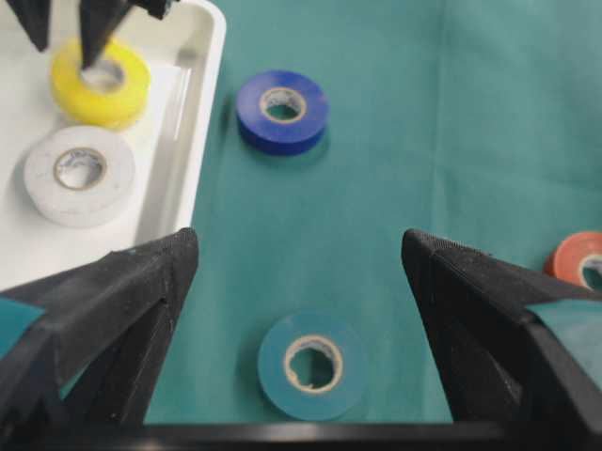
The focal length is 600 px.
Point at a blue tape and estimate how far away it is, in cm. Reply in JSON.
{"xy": [285, 136], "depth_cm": 46.8}
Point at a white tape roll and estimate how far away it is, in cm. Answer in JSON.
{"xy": [80, 171], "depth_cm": 44.6}
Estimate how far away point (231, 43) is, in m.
0.533
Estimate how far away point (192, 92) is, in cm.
48.9
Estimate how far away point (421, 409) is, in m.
0.396
